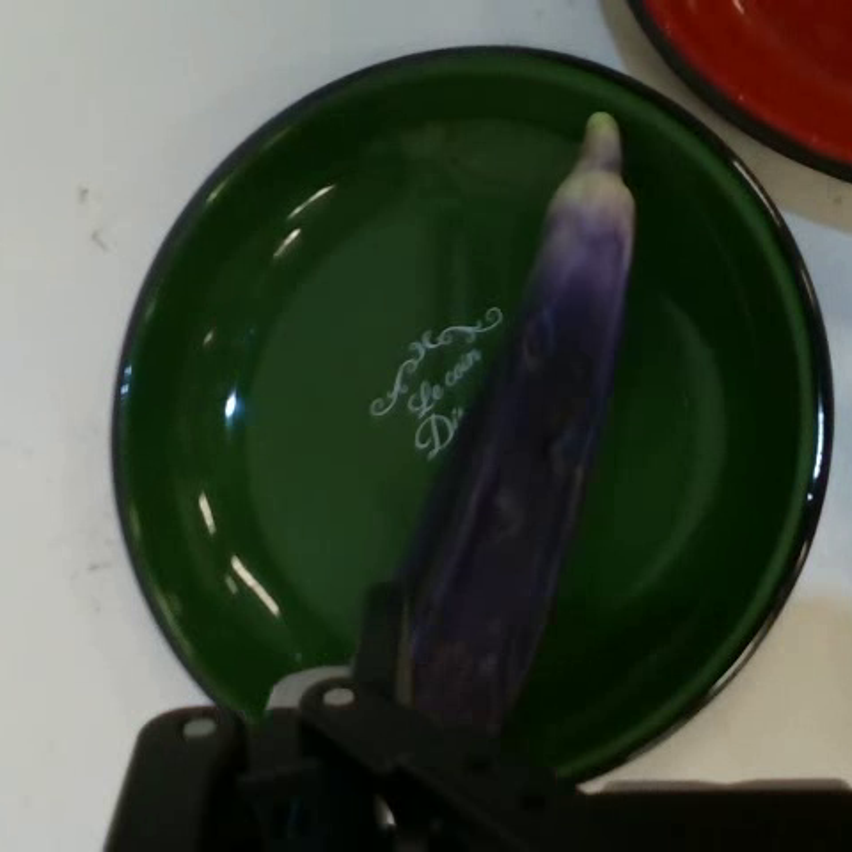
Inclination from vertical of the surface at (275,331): 81°
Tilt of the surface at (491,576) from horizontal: 30°
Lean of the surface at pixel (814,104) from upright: 50°
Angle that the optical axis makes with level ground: 68°
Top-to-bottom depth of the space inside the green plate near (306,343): 2.9 centimeters
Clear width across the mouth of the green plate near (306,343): 21.0 centimeters
